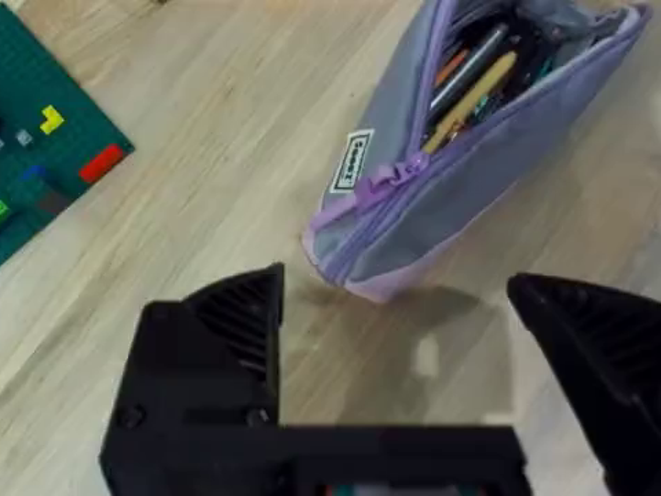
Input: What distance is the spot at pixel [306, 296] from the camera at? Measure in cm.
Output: Around 33.2 centimeters.
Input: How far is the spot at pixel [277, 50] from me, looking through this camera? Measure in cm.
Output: Its depth is about 36.6 centimeters.
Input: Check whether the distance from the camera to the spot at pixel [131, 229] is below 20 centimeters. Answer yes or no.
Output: No.
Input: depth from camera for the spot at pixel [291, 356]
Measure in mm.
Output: 324 millimeters, roughly.
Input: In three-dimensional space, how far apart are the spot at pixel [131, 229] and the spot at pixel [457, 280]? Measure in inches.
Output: That's roughly 8.8 inches.
